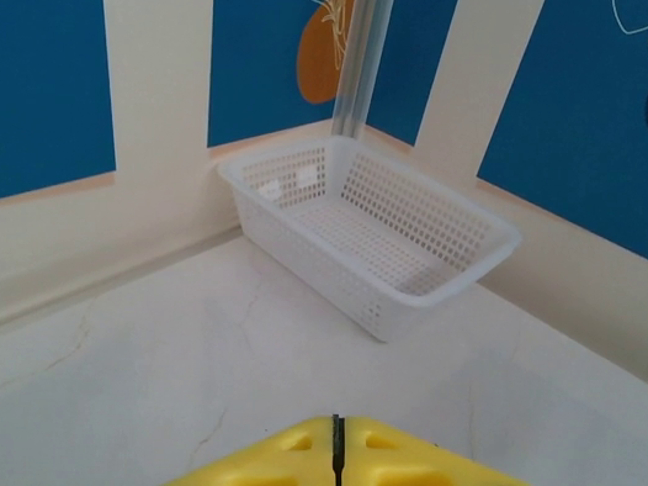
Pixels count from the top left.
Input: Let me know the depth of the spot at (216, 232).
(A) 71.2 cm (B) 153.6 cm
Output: (A)
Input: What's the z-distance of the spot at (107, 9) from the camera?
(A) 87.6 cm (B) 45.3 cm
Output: (B)
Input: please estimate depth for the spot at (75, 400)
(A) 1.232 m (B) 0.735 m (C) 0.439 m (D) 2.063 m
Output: (C)
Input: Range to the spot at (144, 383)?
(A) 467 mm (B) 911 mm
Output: (A)
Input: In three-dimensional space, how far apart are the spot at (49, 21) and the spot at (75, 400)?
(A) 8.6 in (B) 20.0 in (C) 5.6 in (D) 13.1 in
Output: (D)
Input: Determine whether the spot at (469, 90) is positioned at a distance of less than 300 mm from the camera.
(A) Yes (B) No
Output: (B)
